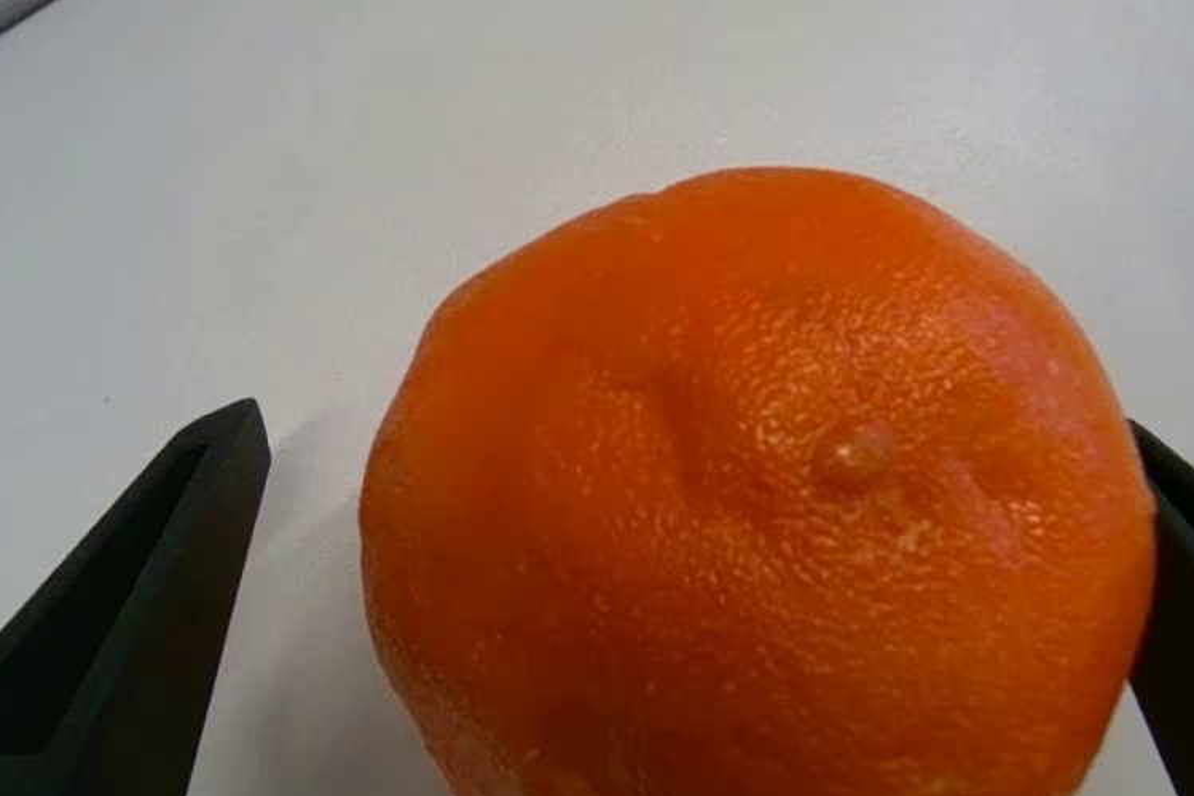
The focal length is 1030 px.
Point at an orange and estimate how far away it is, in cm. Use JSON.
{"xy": [761, 504], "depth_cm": 7.5}
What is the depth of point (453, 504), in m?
0.08
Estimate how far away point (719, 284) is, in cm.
8.1
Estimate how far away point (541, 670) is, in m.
0.08
